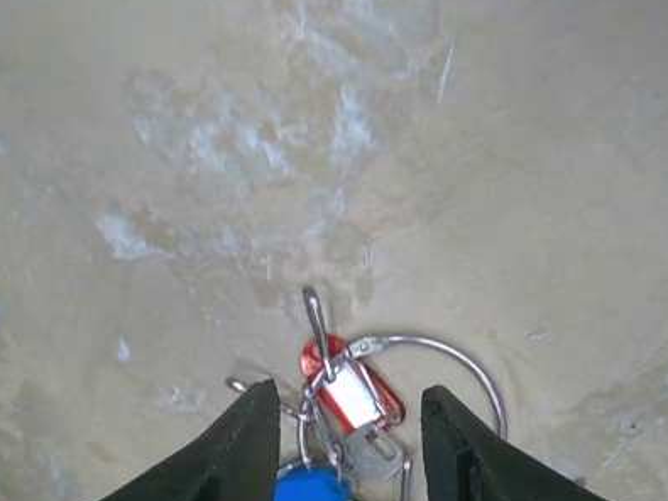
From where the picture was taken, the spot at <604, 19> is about 24 cm away.
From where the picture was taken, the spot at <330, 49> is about 25 cm away.
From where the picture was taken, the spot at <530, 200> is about 25 cm away.
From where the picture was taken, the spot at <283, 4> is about 25 cm away.
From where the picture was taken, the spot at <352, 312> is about 26 cm away.
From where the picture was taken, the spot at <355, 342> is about 26 cm away.
